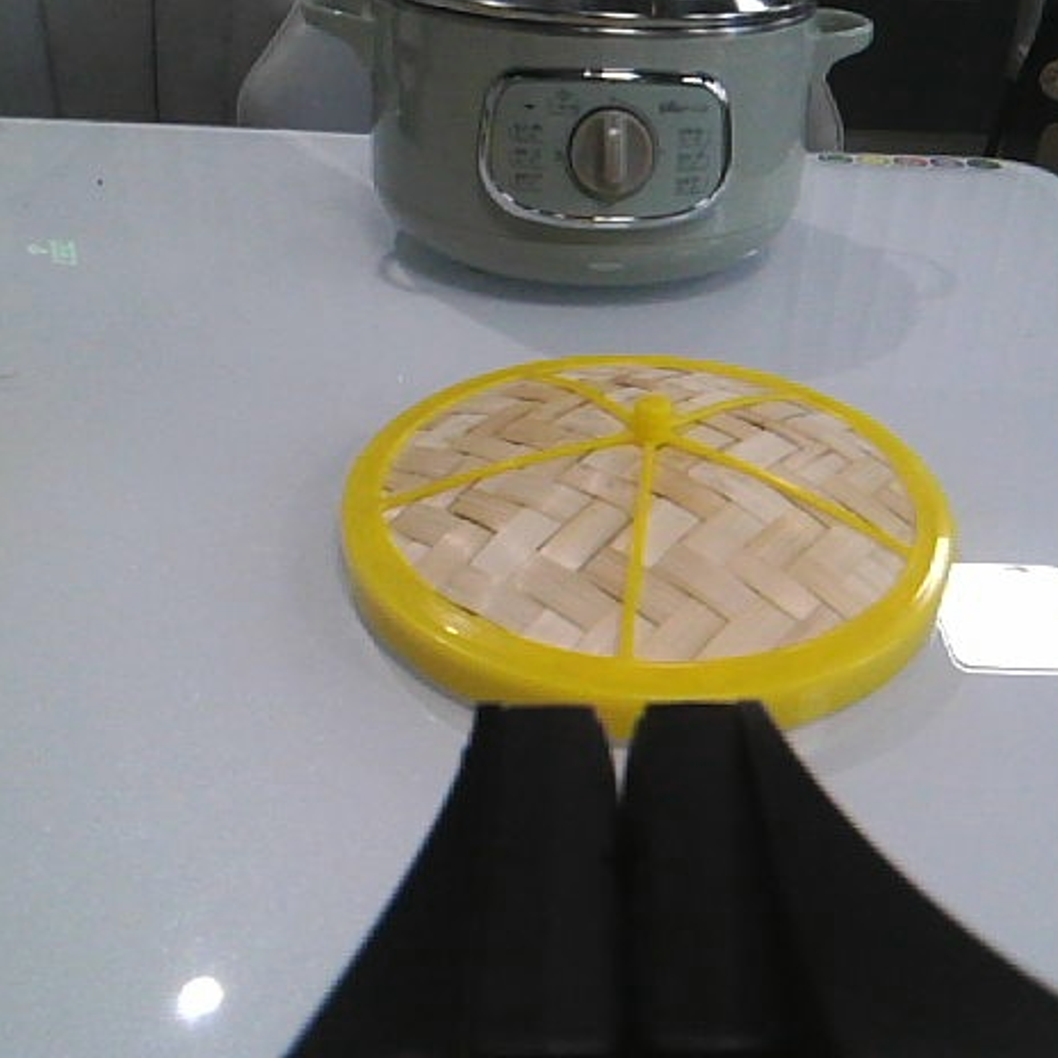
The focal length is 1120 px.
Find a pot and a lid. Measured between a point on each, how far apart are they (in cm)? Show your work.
Pot: pixel (587, 121), depth ≈ 52.1 cm
Lid: pixel (619, 534), depth ≈ 36.1 cm
Offset across the image ≈ 18.4 cm
Depth offset = 52.1 − 36.1 = 16.0 cm
Distance = √(offset across the image² + depth offset²) = √(18.4² + 16.0²) = 24.4 cm
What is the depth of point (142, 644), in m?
0.355
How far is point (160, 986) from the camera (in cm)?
25.9
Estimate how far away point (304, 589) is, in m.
0.381
